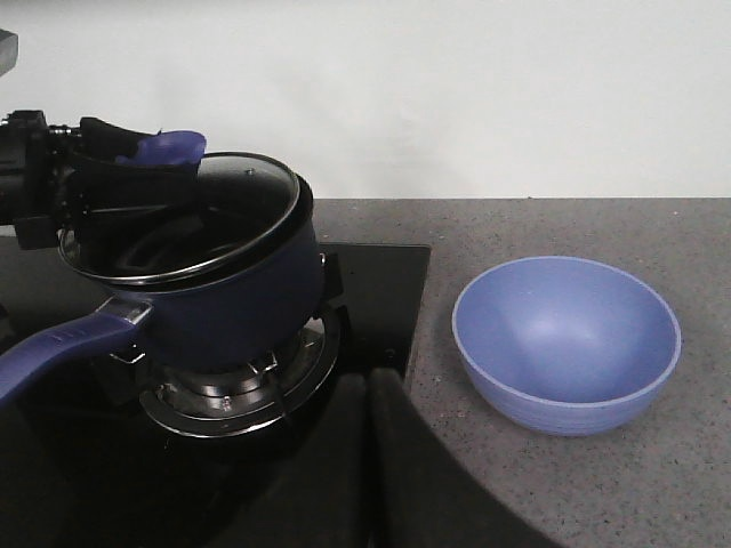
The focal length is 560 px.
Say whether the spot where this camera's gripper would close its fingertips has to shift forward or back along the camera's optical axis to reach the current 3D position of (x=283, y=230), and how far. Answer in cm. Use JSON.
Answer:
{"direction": "forward", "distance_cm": 27.2}

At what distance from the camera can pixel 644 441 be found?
15.25 inches

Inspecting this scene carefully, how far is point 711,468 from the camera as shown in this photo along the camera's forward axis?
0.36 meters

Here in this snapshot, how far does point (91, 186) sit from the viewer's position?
0.35 m

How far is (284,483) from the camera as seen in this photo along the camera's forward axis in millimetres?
75

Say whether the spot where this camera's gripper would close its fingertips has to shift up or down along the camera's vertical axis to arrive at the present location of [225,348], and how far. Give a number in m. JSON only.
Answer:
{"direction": "down", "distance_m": 0.028}

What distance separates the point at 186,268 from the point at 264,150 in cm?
35.2

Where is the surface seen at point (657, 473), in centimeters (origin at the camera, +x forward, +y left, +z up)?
(36.8, -18.7, -13.8)

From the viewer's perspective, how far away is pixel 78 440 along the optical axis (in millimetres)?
447

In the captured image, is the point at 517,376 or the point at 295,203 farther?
the point at 517,376

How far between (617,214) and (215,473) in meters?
0.47

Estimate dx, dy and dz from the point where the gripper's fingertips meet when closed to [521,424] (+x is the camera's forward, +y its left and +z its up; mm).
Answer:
(260, -101, -77)

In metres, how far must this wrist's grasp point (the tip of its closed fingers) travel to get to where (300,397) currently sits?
0.34

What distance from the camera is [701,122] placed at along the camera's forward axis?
0.57 m

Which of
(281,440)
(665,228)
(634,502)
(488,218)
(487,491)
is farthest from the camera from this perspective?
(488,218)

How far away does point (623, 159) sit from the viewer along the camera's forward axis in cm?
60.7

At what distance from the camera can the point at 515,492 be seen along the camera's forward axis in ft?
1.22

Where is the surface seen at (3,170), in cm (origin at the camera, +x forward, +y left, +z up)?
(32.4, 21.0, 5.3)

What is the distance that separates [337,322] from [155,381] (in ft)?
0.53

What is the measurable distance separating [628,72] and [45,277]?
2.168ft

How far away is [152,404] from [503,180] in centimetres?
43.5

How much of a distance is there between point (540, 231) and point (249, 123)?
0.35 m

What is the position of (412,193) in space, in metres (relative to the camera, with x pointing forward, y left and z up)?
(0.679, -0.052, 0.084)

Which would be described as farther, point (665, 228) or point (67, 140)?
point (665, 228)

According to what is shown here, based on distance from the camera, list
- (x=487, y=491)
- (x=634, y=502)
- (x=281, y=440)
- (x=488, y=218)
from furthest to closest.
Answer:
(x=488, y=218) → (x=281, y=440) → (x=634, y=502) → (x=487, y=491)

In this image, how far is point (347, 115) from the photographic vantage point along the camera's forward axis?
624mm

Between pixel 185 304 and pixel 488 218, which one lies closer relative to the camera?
pixel 185 304
